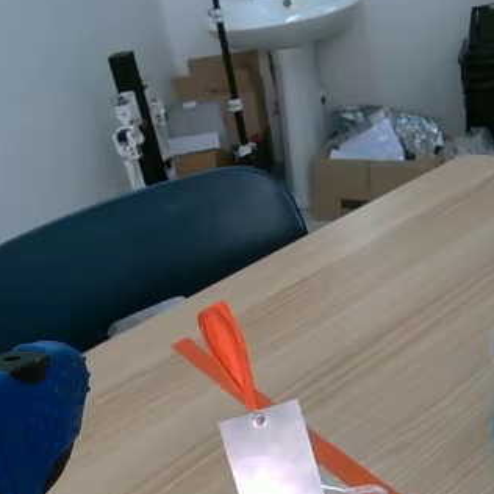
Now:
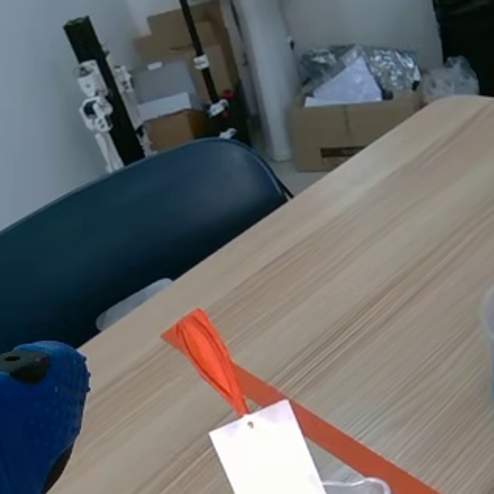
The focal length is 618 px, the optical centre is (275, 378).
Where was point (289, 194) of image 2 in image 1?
[310, 230]
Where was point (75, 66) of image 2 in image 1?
[114, 95]
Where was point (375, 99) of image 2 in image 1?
[398, 158]
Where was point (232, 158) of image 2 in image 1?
[259, 187]
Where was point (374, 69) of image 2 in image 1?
[399, 131]
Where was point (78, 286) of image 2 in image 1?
[96, 293]
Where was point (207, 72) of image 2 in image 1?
[239, 115]
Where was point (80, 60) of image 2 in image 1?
[119, 90]
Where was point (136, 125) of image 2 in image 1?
[165, 158]
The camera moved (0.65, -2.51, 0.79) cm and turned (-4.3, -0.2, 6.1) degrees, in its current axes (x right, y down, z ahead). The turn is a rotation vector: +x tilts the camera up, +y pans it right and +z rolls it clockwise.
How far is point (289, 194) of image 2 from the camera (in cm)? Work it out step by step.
Match in image 1: (310, 230)
Lens distortion: small
Corrected for the turn = (310, 230) rotated by (4.3, 0.2, -6.1) degrees = (294, 177)
Shift in y = 177 - 194 = -17 px
Pixels from centre = 177 - 378 = -201 px
Depth = (focal length * move down - pixels from centre * move ahead) / shift = (618 * (-2.51) - (-201) * 0.79) / (-17) = (-1551.18 - (-158.79)) / (-17) = -1392.39 / (-17) = 81.9 cm
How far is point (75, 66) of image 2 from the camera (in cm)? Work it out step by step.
Match in image 1: (114, 95)
Lens distortion: small
Corrected for the turn = (114, 95) rotated by (4.3, 0.2, -6.1) degrees = (78, 57)
Shift in y = 57 - 66 = -9 px, too small to triangulate
Estimated depth: about 176.9 cm
